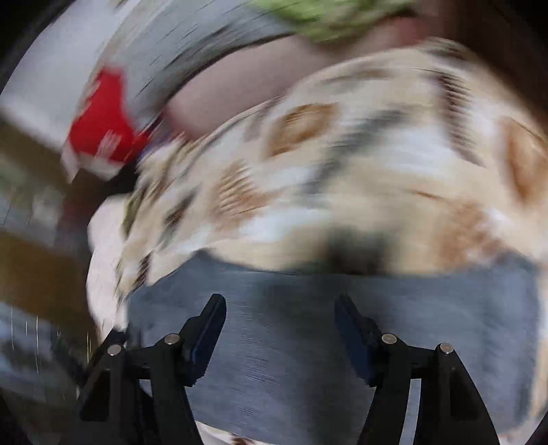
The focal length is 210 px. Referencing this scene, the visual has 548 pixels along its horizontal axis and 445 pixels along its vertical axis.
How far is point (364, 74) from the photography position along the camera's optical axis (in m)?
0.283

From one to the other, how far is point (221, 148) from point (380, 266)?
40.5 centimetres

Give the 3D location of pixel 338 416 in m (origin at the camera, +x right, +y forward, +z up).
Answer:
(0.055, 0.133, -0.157)

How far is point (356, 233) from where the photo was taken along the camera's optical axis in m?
0.199

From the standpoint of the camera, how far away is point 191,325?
8.5 cm

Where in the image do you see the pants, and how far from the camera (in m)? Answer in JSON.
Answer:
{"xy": [308, 325], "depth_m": 0.188}

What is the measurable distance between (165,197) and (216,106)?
0.285 metres

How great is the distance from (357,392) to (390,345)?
0.117 meters

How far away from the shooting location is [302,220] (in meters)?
0.236

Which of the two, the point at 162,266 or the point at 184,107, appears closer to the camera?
the point at 162,266

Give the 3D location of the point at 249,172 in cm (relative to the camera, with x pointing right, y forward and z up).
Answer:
(-4.6, 33.4, 11.4)

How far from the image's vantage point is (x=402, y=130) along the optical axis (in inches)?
8.07

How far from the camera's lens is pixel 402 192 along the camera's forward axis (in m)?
0.179

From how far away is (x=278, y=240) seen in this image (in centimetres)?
24.7

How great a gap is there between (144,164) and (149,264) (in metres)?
0.443

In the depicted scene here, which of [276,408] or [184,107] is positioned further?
[184,107]

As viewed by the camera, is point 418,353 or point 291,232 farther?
point 291,232

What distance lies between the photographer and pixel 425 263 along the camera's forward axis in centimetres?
14.4
